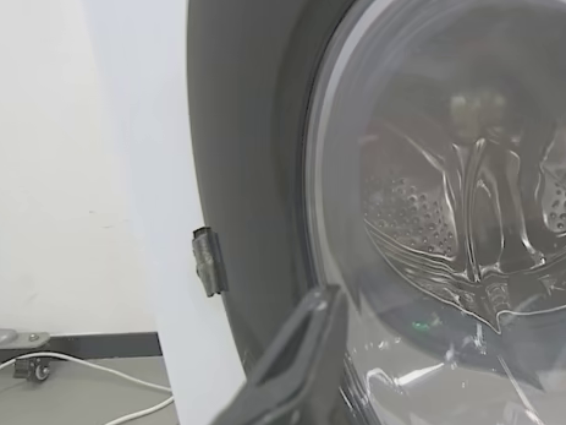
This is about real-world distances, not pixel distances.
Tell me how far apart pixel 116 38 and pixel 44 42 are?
0.687 meters

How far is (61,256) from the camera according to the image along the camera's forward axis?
3.980 feet

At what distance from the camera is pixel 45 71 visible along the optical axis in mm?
1093

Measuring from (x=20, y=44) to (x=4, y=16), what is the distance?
0.043 metres

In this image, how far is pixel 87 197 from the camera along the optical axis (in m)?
1.158

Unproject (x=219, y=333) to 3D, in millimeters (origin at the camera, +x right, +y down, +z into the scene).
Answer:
(-48, 96, 503)

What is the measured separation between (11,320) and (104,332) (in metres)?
0.166

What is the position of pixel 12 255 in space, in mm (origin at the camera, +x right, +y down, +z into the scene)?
(-455, 80, 1230)

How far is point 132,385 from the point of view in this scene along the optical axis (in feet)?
3.885

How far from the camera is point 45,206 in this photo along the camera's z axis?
3.876 ft

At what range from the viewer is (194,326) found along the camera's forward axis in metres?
0.508

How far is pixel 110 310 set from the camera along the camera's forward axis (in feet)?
4.051

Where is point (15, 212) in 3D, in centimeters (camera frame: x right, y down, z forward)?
(-43.6, 0.5, 119.7)

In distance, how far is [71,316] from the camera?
1255 mm

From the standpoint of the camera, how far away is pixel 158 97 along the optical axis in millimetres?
454
